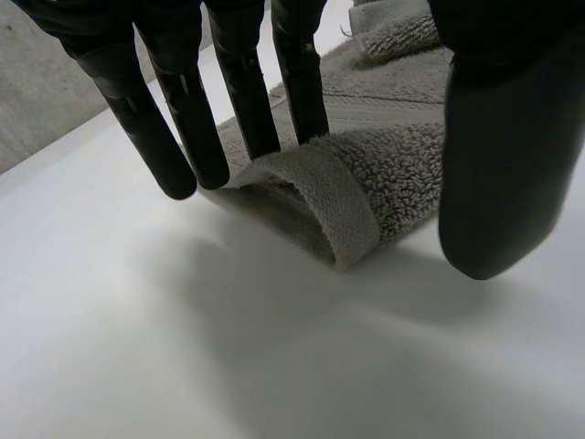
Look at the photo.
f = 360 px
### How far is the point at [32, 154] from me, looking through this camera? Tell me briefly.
Maybe 55.4 cm.

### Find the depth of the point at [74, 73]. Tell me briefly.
The depth is 57.4 cm.

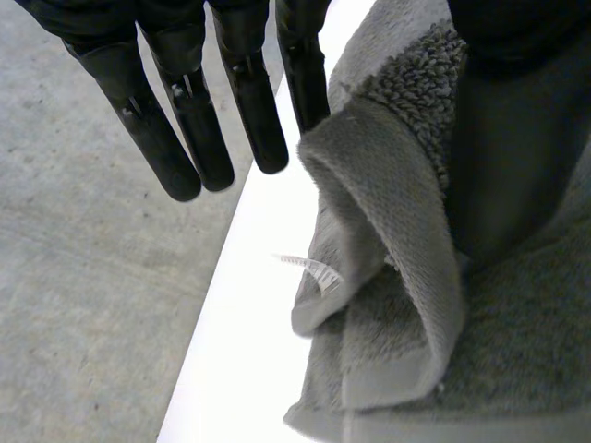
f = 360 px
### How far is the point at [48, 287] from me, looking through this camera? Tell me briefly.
Maybe 54.8 cm.

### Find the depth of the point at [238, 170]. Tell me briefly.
The depth is 78.6 cm.

